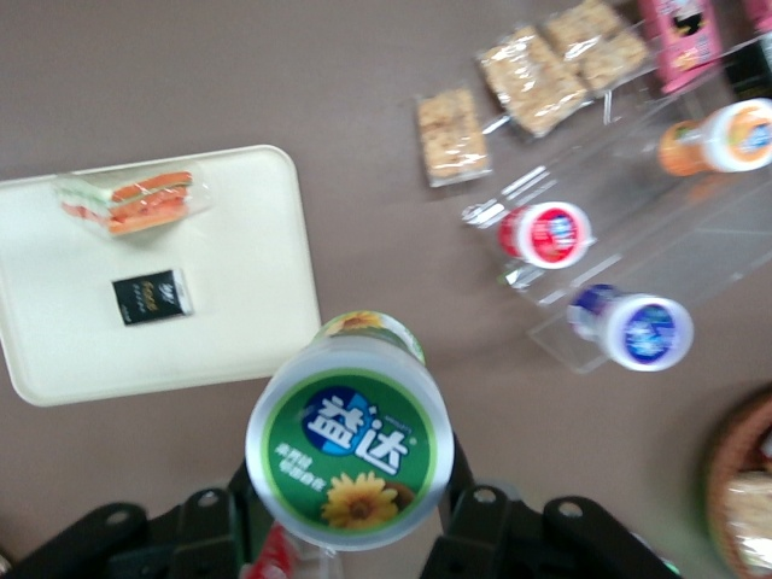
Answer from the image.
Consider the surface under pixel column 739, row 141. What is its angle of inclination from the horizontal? 2 deg
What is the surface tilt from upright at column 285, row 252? 89 deg
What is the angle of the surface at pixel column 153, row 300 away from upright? 89 deg
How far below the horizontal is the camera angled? 82 deg
